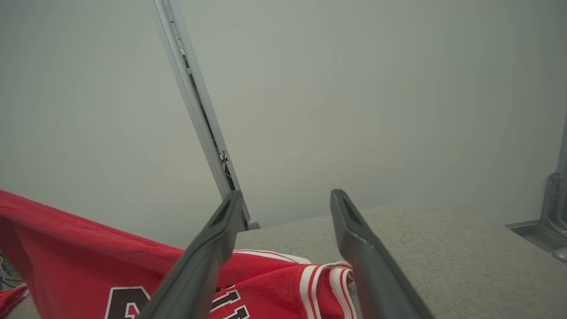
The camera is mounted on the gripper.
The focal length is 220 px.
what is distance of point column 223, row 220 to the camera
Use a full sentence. Point column 223, row 220 has a depth from the camera of 8.6 centimeters.
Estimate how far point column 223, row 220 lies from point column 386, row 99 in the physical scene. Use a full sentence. distance from point column 386, row 99 to point column 223, row 220 is roughly 61.7 centimeters
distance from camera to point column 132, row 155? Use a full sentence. From the viewpoint of this photo, point column 132, row 155 is 69.3 centimeters away.
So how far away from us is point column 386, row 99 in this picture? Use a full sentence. The depth at point column 386, row 99 is 57.9 centimeters.
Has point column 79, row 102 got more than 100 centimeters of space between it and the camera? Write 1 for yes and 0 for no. 0
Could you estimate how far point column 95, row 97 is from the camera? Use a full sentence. Point column 95, row 97 lies at roughly 63.9 centimeters from the camera.
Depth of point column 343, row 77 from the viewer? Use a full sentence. Seen from the camera, point column 343, row 77 lies at a depth of 57.3 centimeters.
